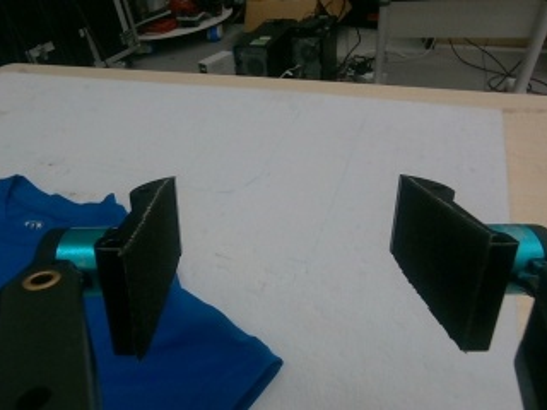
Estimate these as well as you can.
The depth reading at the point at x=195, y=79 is 52.9 cm.
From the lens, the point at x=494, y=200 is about 28.6 cm away.
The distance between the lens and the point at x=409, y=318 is 21.9 cm.
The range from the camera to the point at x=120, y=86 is 53.7 cm.
